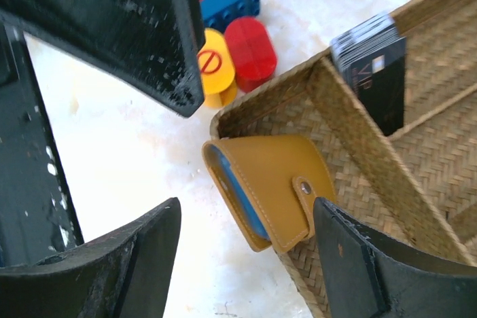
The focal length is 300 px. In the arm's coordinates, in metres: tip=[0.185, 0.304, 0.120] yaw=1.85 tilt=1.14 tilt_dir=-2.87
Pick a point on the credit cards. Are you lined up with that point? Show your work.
Credit cards: pixel (374, 68)
Spot straight below the gripper: (247, 210)
Gap right in the image ≈ 0.093 m
Gap up in the image ≈ 0.107 m
Image right, in the arm's axes = (cos(yaw), sin(yaw)) = (cos(1.85), sin(1.85)) = (-0.276, 0.961)
Image up, in the arm's axes = (-sin(yaw), cos(yaw)) = (-0.961, -0.276)
Move = gap right × image right + gap up × image up = 0.093 × (-0.276, 0.961) + 0.107 × (-0.961, -0.276) = (-0.128, 0.060) m
Target = tip + move = (0.185, 0.304) + (-0.128, 0.060) = (0.057, 0.364) m
Distance to move = √((-0.128)² + 0.060²) = 0.141 m
Lined up (within 0.02 m)? 0.141 ≥ 0.02, so no
